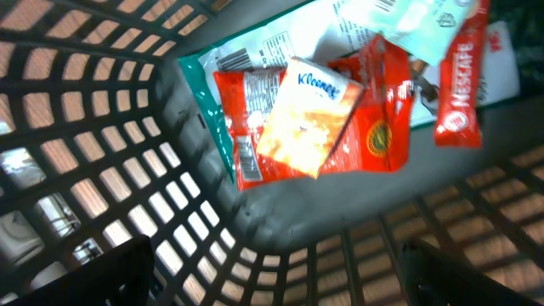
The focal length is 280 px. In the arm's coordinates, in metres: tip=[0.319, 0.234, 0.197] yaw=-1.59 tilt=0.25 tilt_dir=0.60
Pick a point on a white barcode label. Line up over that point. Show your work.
White barcode label: at (252, 174)
Spot straight below the gripper: (295, 162)
Error right in the picture: about -0.042 m
Error up in the picture: about -0.024 m
Picture right, in the arm's axes = (cos(yaw), sin(yaw)) = (cos(-1.59), sin(-1.59)) = (-0.019, -1.000)
Picture up, in the arm's axes = (-sin(yaw), cos(yaw)) = (1.000, -0.019)
Move = error right * picture right + error up * picture up = -0.042 * (-0.019, -1.000) + (-0.024) * (1.000, -0.019) = (-0.023, 0.042) m
New position = tip + move = (0.319, 0.234) + (-0.023, 0.042) = (0.296, 0.276) m
Length of the move = sqrt((-0.023)^2 + 0.042^2) = 0.048 m
Lined up already (within 0.02 m)? 0.048 >= 0.02, so no
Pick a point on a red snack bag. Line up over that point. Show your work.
Red snack bag: at (457, 133)
Spot straight below the gripper: (295, 162)
Error right in the picture: about 0.122 m
Error up in the picture: about 0.020 m
Picture right, in the arm's axes = (cos(yaw), sin(yaw)) = (cos(-1.59), sin(-1.59)) = (-0.019, -1.000)
Picture up, in the arm's axes = (-sin(yaw), cos(yaw)) = (1.000, -0.019)
Move = error right * picture right + error up * picture up = 0.122 * (-0.019, -1.000) + 0.020 * (1.000, -0.019) = (0.018, -0.122) m
New position = tip + move = (0.319, 0.234) + (0.018, -0.122) = (0.337, 0.112) m
Length of the move = sqrt(0.018^2 + (-0.122)^2) = 0.123 m
Lined up already (within 0.02 m)? 0.123 >= 0.02, so no
